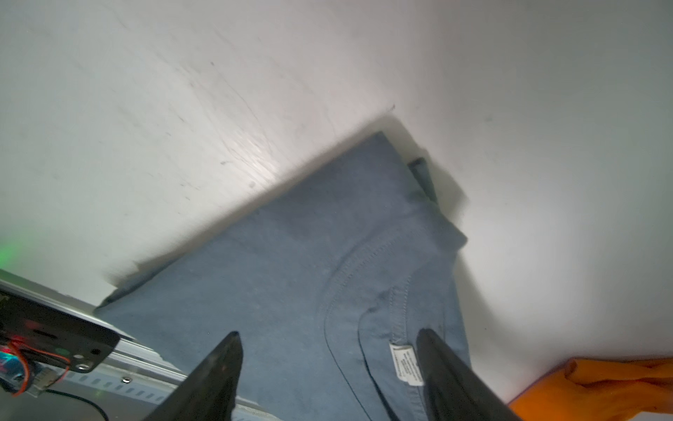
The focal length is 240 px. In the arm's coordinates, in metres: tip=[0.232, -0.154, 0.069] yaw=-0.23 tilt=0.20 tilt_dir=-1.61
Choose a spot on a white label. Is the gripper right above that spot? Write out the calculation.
White label: pixel (407, 370)
Where the gripper would land: (329, 242)
Error right in the image: about 0.062 m
Error up in the image: about -0.118 m
Image right, in the arm's axes = (cos(yaw), sin(yaw)) = (cos(-0.23), sin(-0.23)) = (0.974, -0.228)
Image up, in the arm's axes = (-sin(yaw), cos(yaw)) = (0.228, 0.974)
Move = error right * image right + error up * image up = 0.062 * (0.974, -0.228) + (-0.118) * (0.228, 0.974) = (0.033, -0.129) m
New position = tip + move = (0.232, -0.154) + (0.033, -0.129) = (0.265, -0.283) m
Distance to move = sqrt(0.033^2 + (-0.129)^2) = 0.133 m
Lined up (within 0.02 m)? 0.133 >= 0.02, so no
